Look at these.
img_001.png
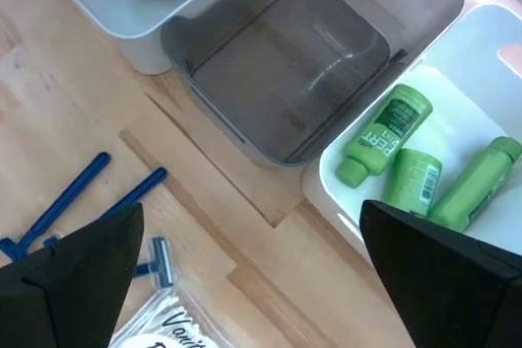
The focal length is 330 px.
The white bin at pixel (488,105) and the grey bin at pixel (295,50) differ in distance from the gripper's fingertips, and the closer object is the grey bin.
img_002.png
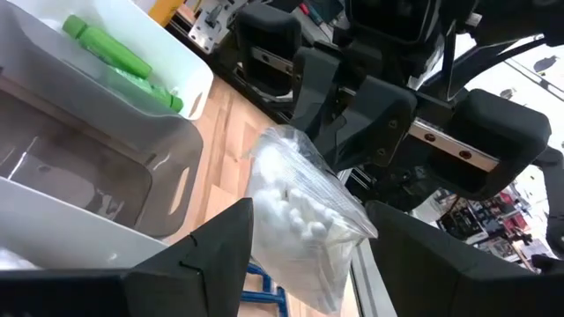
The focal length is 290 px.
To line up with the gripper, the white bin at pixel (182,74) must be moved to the right in this image.
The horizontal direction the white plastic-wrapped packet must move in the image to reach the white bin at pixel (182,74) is left.
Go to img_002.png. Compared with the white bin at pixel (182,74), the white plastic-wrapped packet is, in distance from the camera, closer.
